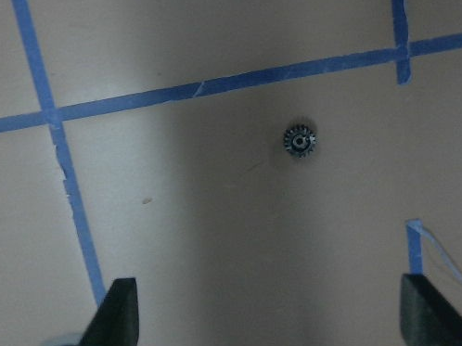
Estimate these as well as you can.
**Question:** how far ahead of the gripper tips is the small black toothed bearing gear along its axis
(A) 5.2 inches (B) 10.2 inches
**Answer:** (A)

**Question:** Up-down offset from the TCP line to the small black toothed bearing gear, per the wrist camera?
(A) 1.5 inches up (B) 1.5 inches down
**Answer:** (A)

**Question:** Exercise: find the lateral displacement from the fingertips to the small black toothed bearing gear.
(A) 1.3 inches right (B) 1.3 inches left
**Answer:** (A)

